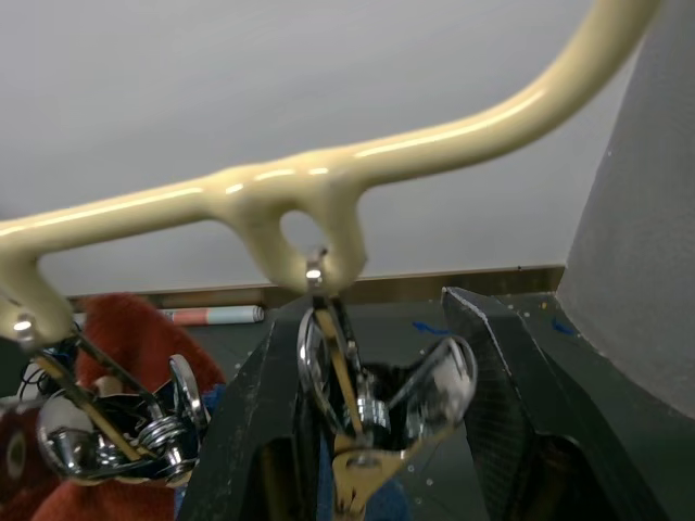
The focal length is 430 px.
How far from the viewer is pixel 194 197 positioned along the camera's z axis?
6.7 centimetres

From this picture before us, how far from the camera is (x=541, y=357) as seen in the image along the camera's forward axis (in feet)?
0.23

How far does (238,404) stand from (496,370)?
0.04 m

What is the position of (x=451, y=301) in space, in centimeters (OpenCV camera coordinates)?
(2.3, 1.0, 9.4)

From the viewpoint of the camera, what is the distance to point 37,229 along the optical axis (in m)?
0.07

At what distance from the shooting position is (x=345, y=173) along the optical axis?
6.3 cm

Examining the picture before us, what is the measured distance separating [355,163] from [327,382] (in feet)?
0.12

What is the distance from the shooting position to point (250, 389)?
6.8cm

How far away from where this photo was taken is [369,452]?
0.08m

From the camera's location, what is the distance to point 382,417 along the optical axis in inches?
3.06

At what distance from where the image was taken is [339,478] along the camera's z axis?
78mm

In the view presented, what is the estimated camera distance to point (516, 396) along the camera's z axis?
0.07m

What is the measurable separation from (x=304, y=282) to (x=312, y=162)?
23mm

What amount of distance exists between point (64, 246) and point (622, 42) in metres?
0.10

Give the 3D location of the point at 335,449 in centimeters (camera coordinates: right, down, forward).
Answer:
(-0.2, 3.4, 7.4)

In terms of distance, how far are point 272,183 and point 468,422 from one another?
58mm

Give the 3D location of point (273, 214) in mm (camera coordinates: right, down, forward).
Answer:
(-12, -7, 69)
